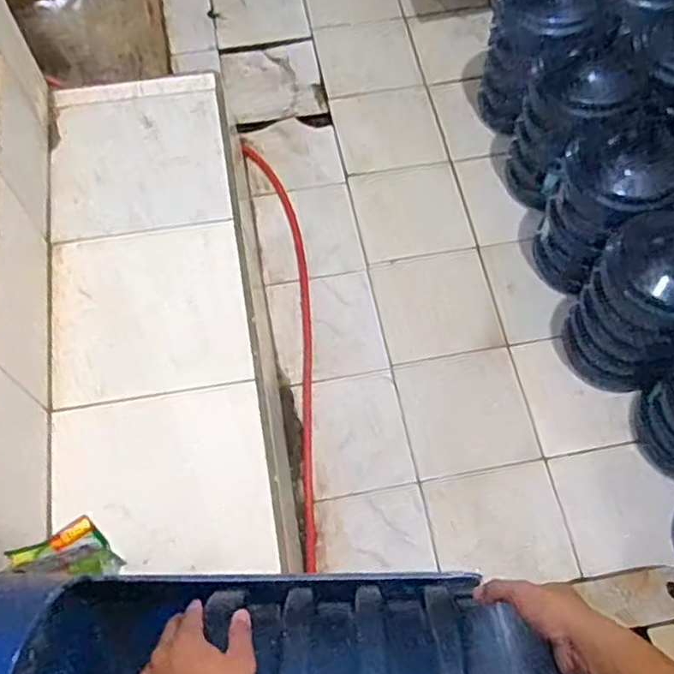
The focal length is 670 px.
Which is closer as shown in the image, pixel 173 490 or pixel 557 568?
pixel 173 490

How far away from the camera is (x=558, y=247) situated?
160.2 centimetres

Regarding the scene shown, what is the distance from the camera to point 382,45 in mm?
2135

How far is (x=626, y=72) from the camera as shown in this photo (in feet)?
5.186

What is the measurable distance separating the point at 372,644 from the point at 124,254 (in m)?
1.099

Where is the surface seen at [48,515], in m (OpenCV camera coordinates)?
(-0.505, 0.316, 1.167)

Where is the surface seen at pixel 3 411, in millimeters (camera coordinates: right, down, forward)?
(-545, 127, 1112)

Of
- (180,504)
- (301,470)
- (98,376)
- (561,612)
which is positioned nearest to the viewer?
(561,612)

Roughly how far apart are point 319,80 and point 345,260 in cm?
65.1

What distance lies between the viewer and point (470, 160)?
1.900 m

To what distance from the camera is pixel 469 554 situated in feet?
4.488

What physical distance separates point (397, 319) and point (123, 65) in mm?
1207

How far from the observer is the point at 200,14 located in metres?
2.220

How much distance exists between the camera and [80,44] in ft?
6.984

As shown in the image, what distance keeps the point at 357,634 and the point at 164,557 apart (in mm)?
627

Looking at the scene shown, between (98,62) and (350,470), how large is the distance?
148.7cm

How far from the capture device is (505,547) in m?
1.377

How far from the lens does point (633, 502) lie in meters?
1.586

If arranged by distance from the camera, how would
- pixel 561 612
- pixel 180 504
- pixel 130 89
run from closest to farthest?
pixel 561 612, pixel 180 504, pixel 130 89

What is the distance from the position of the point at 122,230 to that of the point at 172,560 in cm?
72.7

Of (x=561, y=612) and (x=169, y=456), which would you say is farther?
(x=169, y=456)

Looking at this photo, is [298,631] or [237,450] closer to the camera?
[298,631]

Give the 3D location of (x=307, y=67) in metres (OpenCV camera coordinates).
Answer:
(-0.084, -0.789, 2.095)
